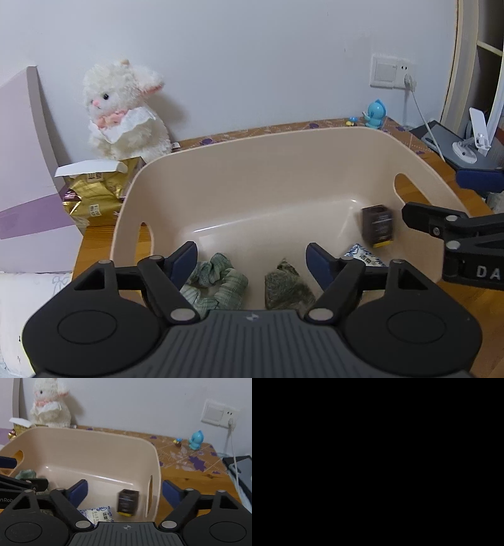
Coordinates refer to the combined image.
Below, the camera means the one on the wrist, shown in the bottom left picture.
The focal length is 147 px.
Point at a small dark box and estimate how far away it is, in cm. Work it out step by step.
Position in the image: (127, 503)
Edge pixels: (117, 501), (138, 504)
Apparent span = √((138 - 117)² + (504 - 501)²) = 21 px
Physical span ≈ 3.6 cm
Distance = focal length · physical span / apparent span = 147 · 3.6 / 21 = 25.2 cm
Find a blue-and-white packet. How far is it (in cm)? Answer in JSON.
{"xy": [99, 515], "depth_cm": 23.4}
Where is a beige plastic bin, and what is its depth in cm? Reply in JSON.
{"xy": [81, 445], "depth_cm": 31.2}
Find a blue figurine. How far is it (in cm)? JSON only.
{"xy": [196, 440], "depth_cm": 47.6}
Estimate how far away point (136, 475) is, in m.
0.319
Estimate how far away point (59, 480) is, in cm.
31.9
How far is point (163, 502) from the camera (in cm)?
29.9
